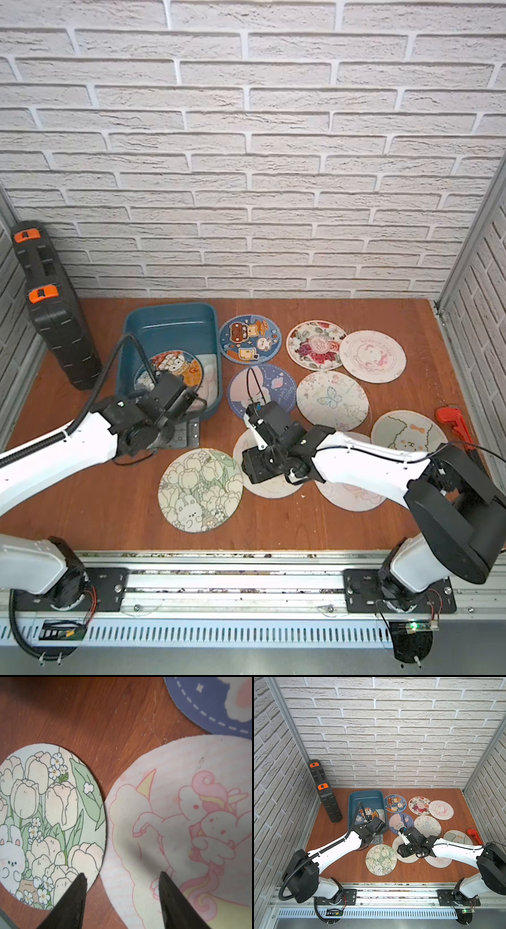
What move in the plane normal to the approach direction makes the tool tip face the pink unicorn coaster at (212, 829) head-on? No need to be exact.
Move 7cm right and 2cm up to align with the pink unicorn coaster at (212, 829).
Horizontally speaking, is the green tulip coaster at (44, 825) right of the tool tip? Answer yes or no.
no
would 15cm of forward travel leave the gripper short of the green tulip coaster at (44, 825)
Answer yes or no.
no
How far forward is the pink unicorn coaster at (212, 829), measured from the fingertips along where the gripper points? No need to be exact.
Still 3cm.
